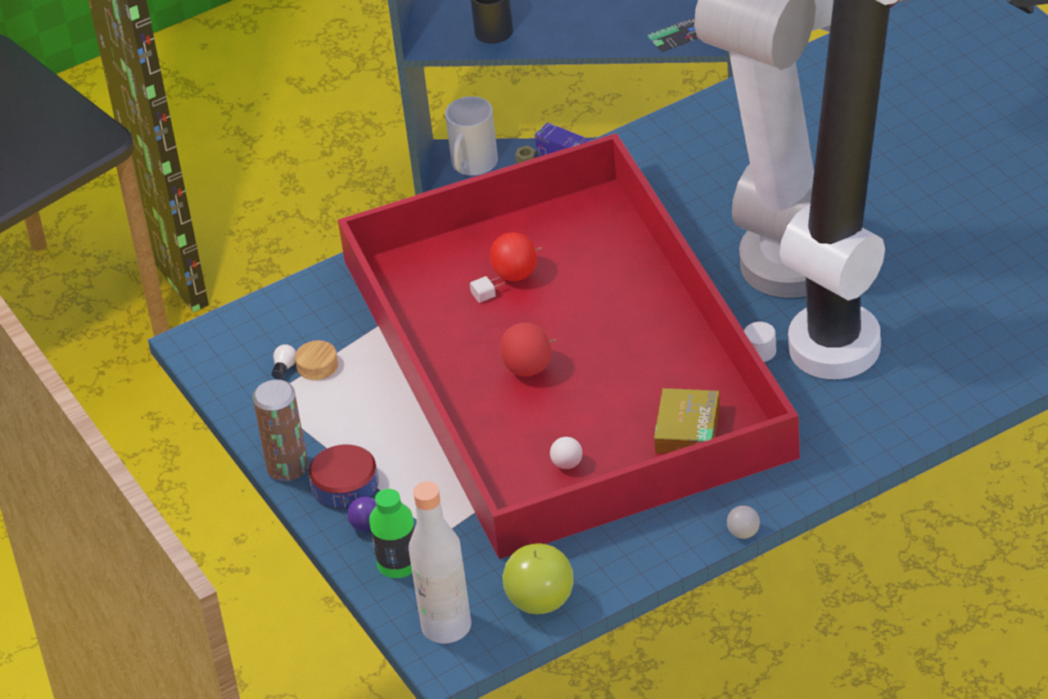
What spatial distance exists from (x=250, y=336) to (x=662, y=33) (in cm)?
139.9

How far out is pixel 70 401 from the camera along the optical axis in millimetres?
3744

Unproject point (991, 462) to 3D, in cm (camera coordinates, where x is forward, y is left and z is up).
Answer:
(515.2, -73.3, -17.8)

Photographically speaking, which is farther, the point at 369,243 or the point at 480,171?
the point at 480,171

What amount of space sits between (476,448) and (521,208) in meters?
0.456

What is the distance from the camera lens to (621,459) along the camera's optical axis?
409.4 centimetres

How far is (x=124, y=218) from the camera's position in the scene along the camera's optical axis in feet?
18.885

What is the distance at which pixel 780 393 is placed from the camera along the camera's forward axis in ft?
13.298

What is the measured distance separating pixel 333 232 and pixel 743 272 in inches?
59.21

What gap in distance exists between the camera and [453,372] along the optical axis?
13.892 ft

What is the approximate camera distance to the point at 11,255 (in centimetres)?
570.9

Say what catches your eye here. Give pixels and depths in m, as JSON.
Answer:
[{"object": "ball", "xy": [566, 453], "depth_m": 4.063}, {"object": "plug", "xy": [485, 288], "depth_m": 4.315}]

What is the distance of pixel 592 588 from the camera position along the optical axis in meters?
3.946

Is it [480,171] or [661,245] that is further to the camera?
[480,171]

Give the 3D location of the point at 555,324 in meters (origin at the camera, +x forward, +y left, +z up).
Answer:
(4.283, -0.041, 0.033)

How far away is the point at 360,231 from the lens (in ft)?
14.358

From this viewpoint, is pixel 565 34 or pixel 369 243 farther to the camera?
pixel 565 34

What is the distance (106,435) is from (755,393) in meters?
1.563
